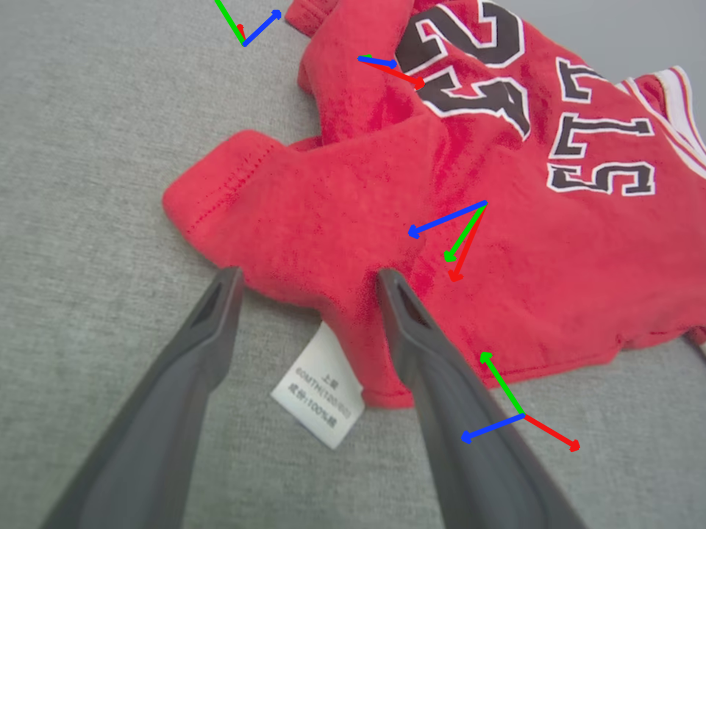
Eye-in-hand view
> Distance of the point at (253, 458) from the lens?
10.4 cm
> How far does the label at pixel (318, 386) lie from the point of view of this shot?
12.0 cm
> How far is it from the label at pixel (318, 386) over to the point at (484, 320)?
6.9 cm
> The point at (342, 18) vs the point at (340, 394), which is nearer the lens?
The point at (340, 394)
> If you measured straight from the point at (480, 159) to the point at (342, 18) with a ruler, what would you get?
9.3 cm
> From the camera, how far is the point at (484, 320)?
14.5 cm
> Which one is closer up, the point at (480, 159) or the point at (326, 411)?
The point at (326, 411)
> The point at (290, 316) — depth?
12.6 cm
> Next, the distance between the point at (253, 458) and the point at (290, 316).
4.5 cm
